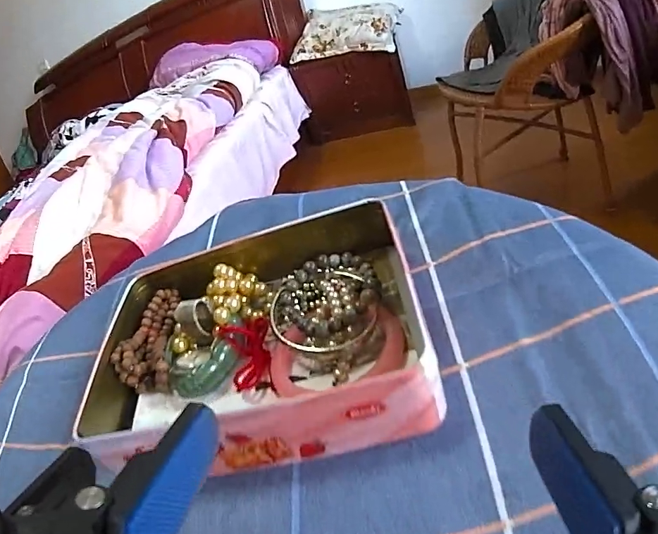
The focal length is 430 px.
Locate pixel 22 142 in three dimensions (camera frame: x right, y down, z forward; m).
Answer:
(-2.233, -0.926, 2.461)

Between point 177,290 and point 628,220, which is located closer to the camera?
point 177,290

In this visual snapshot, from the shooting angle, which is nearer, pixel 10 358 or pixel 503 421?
pixel 503 421

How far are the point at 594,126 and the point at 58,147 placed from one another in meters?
2.505

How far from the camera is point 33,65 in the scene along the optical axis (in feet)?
7.456

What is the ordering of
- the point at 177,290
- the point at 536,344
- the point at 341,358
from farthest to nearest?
the point at 177,290 > the point at 341,358 > the point at 536,344

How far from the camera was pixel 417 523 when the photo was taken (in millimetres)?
155

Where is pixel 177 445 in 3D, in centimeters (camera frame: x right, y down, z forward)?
(-3.5, 4.0, 8.8)

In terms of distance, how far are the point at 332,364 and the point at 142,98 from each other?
1.929 metres

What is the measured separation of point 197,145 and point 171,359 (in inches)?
40.14

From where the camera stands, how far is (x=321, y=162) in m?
1.998

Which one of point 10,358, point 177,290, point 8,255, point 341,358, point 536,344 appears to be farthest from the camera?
point 8,255

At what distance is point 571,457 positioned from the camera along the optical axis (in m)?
0.075

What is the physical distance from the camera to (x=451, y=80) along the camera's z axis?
46.29 inches

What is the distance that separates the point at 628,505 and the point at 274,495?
168 mm

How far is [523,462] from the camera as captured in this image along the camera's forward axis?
0.158 metres

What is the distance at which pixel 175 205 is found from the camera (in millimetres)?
892

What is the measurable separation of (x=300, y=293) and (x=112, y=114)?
1741 millimetres

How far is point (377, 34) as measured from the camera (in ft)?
5.866

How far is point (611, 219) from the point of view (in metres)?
1.110

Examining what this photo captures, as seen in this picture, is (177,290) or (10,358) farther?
(10,358)

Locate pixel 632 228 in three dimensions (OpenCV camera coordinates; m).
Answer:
(0.897, -0.130, 1.053)

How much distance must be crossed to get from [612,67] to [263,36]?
1.701m
